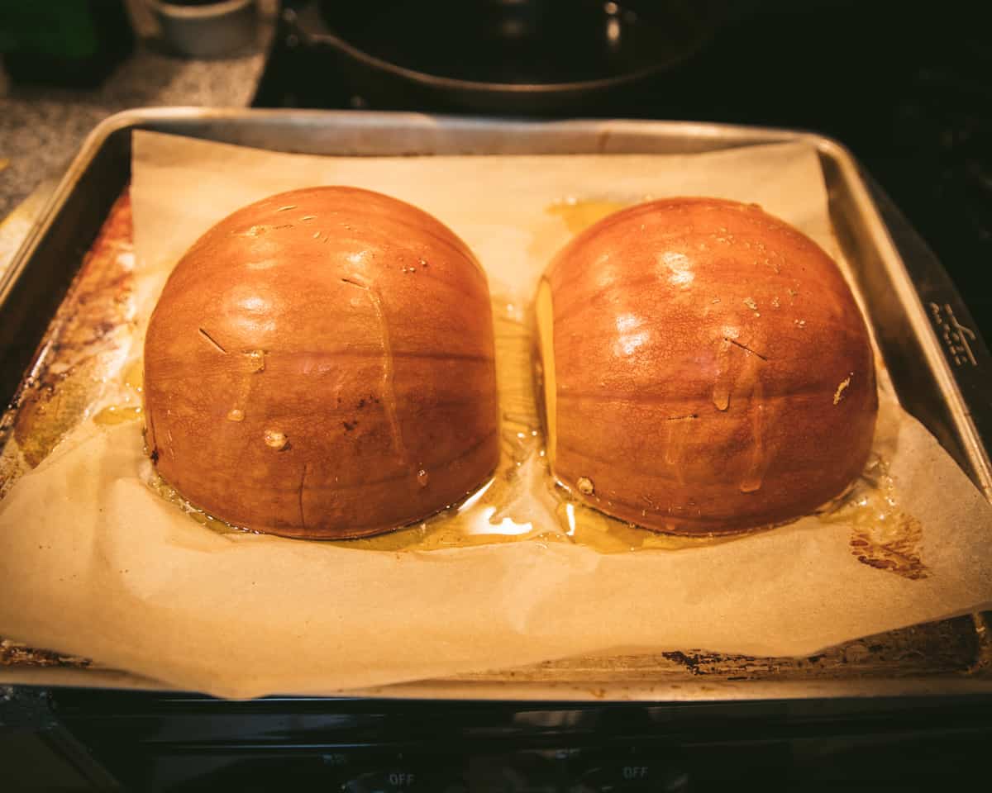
<question>Give the depth of pixel 425,475 relative to the camera.
[A] 40.6 centimetres
[B] 24.7 centimetres</question>
<answer>[A]</answer>
<question>How far is the orange pumpkin seen at 323,366 from where the picture was taken?
[A] 18.5 centimetres
[B] 4.4 centimetres
[C] 9.1 centimetres
[D] 38.0 centimetres</question>
<answer>[D]</answer>
<question>Looking at this photo, what's the depth of pixel 371,663?
[A] 17.8 centimetres
[B] 8.9 centimetres
[C] 35.7 centimetres</question>
<answer>[C]</answer>
